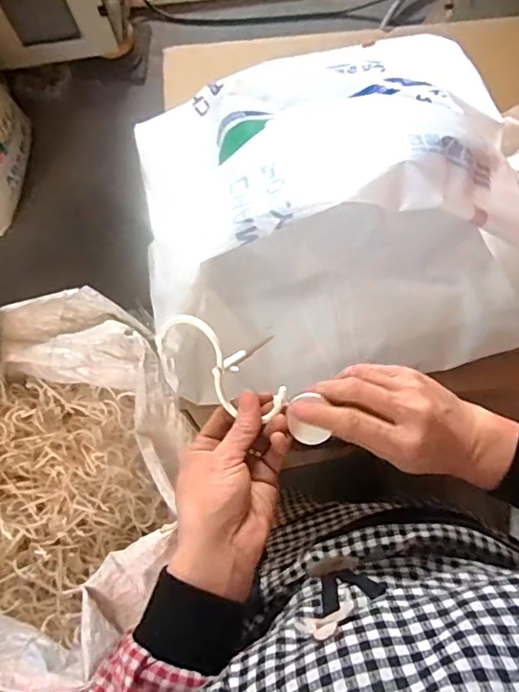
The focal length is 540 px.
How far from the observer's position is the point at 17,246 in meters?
1.68

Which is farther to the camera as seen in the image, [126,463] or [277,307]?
[126,463]

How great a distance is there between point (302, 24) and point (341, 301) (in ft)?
5.49

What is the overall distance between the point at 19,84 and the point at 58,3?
323mm

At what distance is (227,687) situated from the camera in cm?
28.7

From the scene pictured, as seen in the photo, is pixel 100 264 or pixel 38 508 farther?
pixel 100 264

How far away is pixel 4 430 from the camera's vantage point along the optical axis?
1.19 m

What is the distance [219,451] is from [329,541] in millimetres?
152

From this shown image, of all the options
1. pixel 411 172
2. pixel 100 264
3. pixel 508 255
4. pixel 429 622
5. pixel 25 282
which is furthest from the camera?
pixel 100 264

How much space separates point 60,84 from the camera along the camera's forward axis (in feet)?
5.34

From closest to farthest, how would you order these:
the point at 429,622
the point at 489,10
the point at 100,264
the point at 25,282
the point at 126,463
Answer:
the point at 429,622, the point at 126,463, the point at 489,10, the point at 25,282, the point at 100,264

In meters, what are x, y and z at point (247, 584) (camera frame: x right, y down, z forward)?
(-0.008, 0.162, 0.356)

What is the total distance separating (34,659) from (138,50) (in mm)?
1661

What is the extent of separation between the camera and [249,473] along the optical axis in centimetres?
38.6

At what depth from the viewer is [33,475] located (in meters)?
1.16

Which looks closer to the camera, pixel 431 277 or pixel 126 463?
pixel 431 277

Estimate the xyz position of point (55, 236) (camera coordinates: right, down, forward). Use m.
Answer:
(-0.650, -0.345, 1.774)

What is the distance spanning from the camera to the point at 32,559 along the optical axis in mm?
1126

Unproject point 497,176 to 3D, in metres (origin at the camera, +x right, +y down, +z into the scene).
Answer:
(0.216, -0.152, 0.494)

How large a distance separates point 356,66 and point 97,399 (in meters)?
0.89

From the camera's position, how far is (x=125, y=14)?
5.358 feet

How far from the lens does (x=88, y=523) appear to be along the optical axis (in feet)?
3.88

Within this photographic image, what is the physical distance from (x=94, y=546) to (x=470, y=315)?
0.95 m
